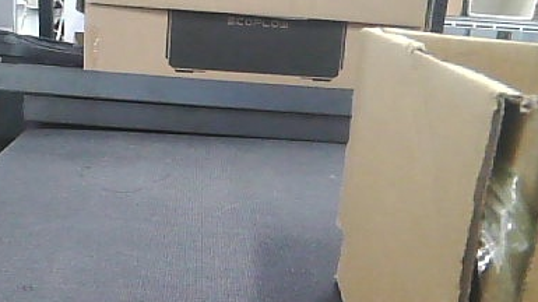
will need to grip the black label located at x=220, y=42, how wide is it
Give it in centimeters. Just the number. 7.1
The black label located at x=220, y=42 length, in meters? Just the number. 0.238
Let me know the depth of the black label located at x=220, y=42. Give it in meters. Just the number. 0.929
